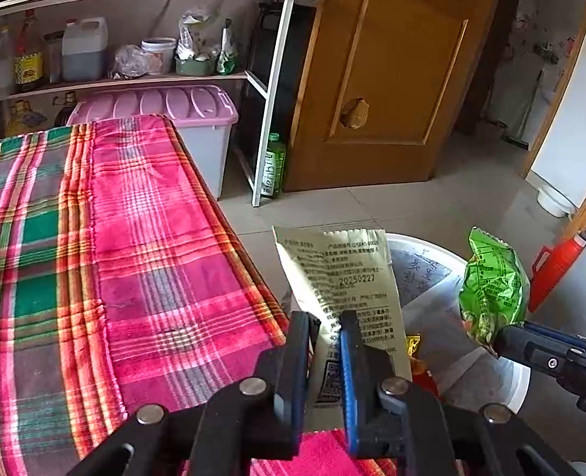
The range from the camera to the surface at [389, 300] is 5in.
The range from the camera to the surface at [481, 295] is 7in.
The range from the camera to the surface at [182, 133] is 36in.
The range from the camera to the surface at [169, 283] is 8in.
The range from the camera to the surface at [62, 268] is 8in.
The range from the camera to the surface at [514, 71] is 94in.
